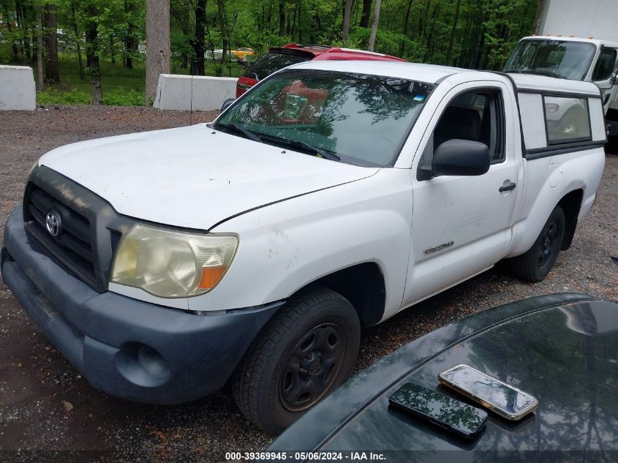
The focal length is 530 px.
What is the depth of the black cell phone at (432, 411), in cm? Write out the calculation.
Opposite edges: (395, 391), (483, 428)
Physical size across the view ≈ 26.5 cm
Apparent size = √((483 − 395)² + (428 − 391)²) = 95 px
Depth = focal length × physical size / apparent size = 530 × 26.5 / 95 = 147.8 cm
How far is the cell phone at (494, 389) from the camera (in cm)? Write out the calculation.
Opposite edges: (444, 370), (531, 413)
Physical size across the view ≈ 28.1 cm
Apparent size = √((531 − 444)² + (413 − 370)²) = 97 px
Depth = focal length × physical size / apparent size = 530 × 28.1 / 97 = 153.5 cm
